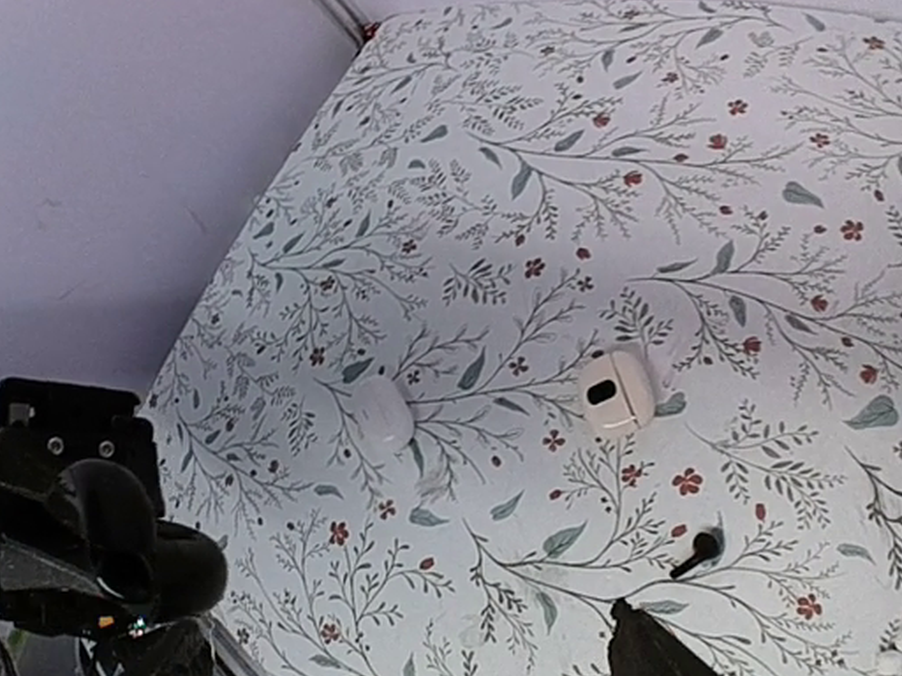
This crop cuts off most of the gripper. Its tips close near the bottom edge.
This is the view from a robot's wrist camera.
Only counting the approach direction, the floral cloth at (687,183) is forward of the fingertip plane by 34.6 centimeters.
To bring the tool in line with the floral cloth at (687,183), nudge it right.
To line the gripper up with the floral cloth at (687,183) in its own frame, it must move 2.4 centimeters up.
